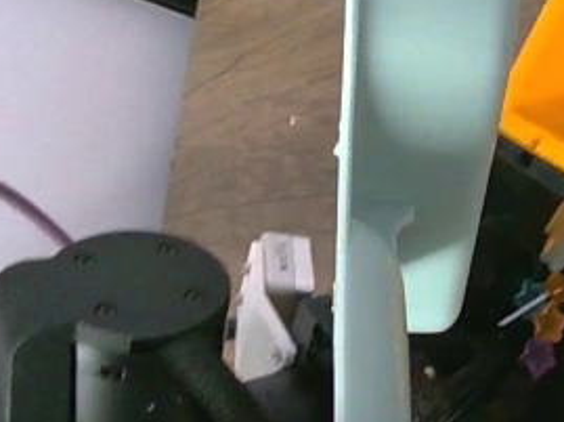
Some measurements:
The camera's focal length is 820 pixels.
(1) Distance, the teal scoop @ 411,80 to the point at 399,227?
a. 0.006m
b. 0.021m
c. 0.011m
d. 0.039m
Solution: b. 0.021m
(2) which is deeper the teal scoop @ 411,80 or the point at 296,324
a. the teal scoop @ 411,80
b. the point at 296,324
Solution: b. the point at 296,324
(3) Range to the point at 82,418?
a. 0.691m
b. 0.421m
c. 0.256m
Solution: c. 0.256m
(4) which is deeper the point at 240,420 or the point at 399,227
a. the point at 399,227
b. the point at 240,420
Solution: b. the point at 240,420
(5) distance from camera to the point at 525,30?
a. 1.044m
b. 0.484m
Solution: b. 0.484m
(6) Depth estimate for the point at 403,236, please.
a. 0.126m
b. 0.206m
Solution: a. 0.126m
